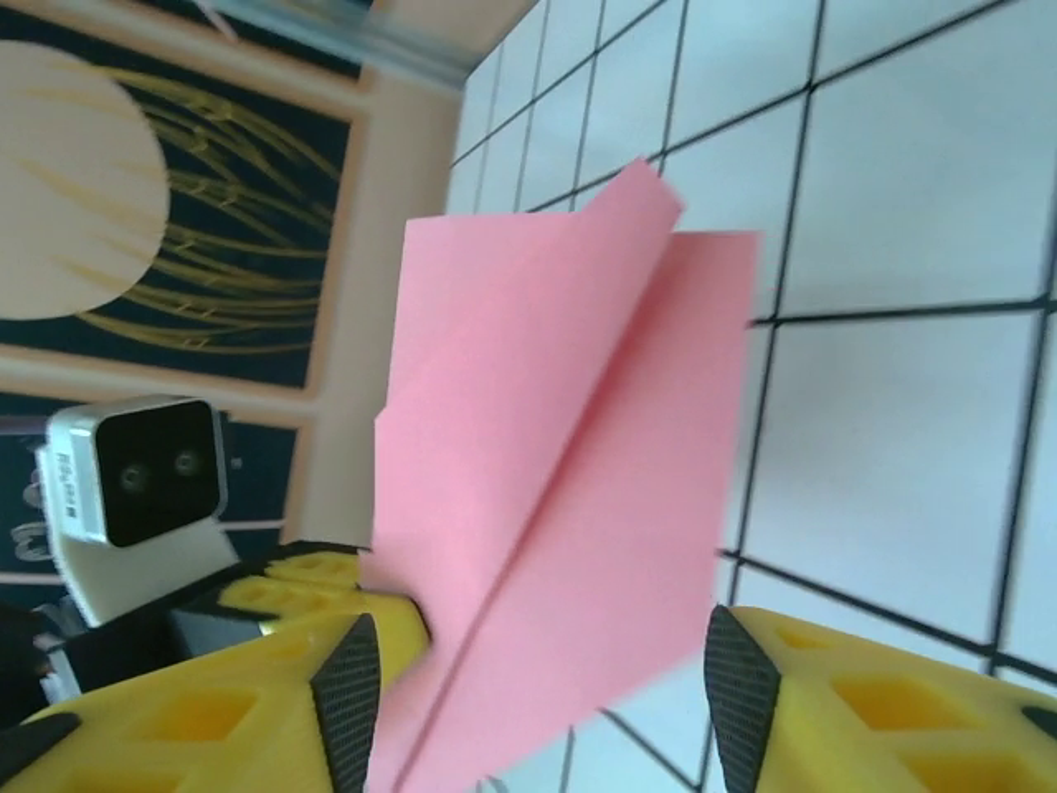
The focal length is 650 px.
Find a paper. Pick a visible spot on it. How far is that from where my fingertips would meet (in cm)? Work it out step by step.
Where the fingertips would meet: at (542, 644), depth ≈ 9.3 cm
Paper: at (555, 428), depth ≈ 15.4 cm
Forward = object depth - fingertip depth = 15.4 - 9.3 = 6.1 cm
Right of the fingertips ≈ 0.4 cm
Down from the fingertips ≈ -2.8 cm
Total distance = sqrt(forward^2 + right^2 + down^2) = sqrt(6.1^2 + 0.4^2 + (-2.8)^2) = 6.7 cm
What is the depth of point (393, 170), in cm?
74.2
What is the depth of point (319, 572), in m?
0.203
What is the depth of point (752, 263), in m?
0.147
